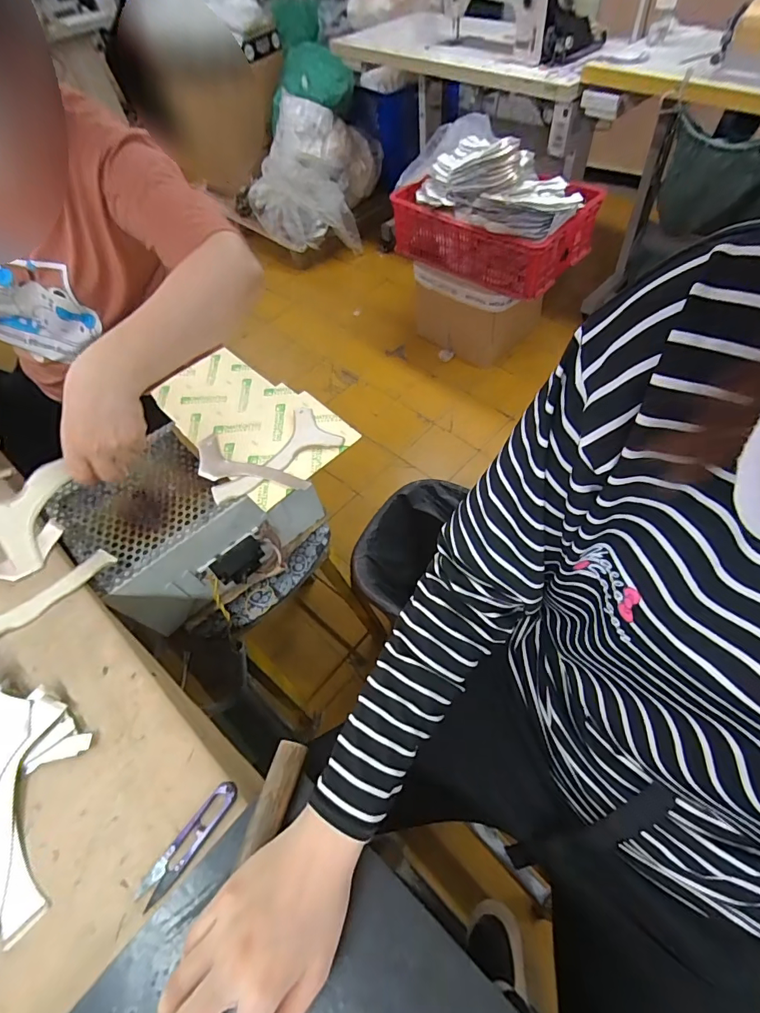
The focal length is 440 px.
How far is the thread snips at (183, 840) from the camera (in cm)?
37.4
